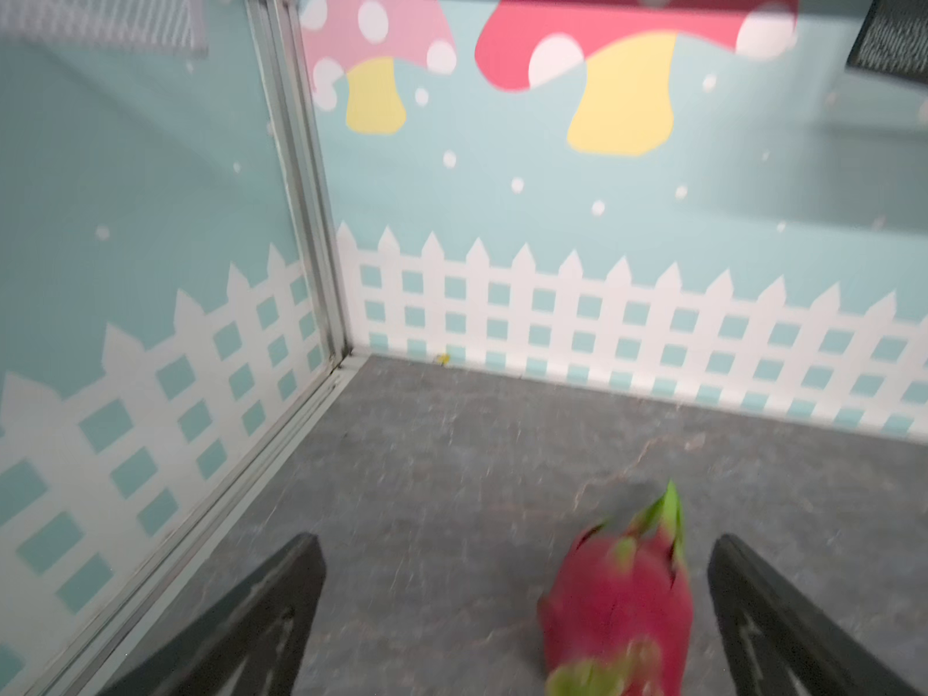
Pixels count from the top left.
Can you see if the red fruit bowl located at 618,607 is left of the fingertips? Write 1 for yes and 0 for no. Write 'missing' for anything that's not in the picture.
missing
